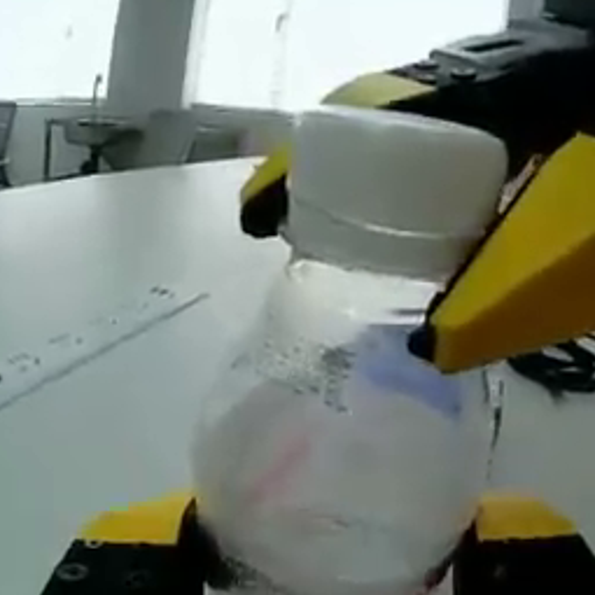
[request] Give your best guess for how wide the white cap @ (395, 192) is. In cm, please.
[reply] 3.0 cm
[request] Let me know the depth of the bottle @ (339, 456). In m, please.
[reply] 0.072 m
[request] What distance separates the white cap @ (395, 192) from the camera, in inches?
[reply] 2.5 in
